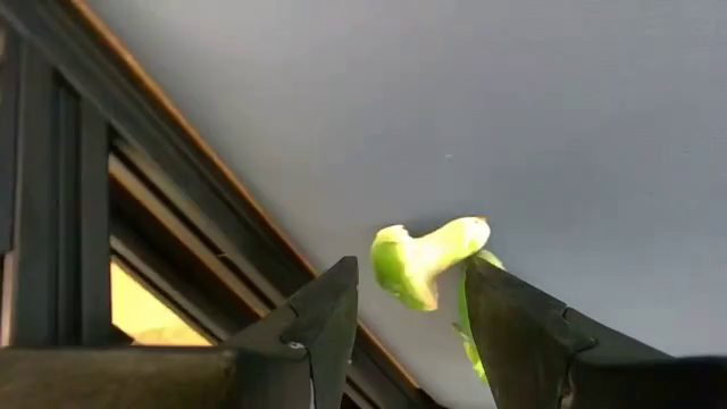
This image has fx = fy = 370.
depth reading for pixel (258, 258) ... 16 centimetres
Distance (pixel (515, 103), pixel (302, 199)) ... 9 centimetres
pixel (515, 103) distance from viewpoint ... 11 centimetres
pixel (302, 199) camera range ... 15 centimetres
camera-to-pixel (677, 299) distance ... 14 centimetres
